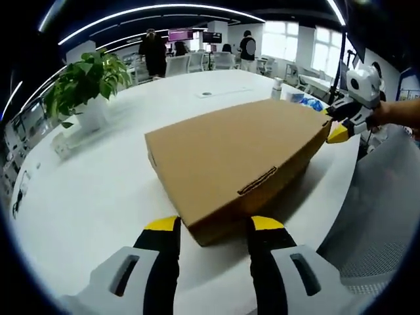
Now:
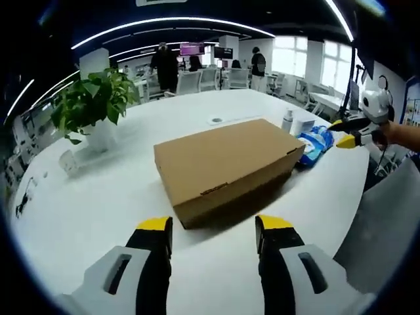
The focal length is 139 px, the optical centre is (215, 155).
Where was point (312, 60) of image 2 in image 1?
[303, 45]
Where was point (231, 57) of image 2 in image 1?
[220, 41]
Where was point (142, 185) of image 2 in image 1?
[134, 153]
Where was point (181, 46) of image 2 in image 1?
[169, 33]
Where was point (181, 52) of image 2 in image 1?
[169, 38]
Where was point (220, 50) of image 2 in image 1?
[209, 35]
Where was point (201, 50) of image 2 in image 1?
[189, 35]
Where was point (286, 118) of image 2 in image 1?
[275, 87]
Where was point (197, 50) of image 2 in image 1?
[186, 35]
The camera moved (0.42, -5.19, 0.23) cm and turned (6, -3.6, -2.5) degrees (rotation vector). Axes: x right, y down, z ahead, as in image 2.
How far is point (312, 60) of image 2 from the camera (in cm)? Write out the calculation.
In image 1: (303, 45)
Lens distortion: too large to triangulate
Depth ≈ 305.6 cm
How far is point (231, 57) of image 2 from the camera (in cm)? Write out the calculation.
In image 1: (220, 41)
Lens distortion: too large to triangulate
Depth ≈ 321.7 cm
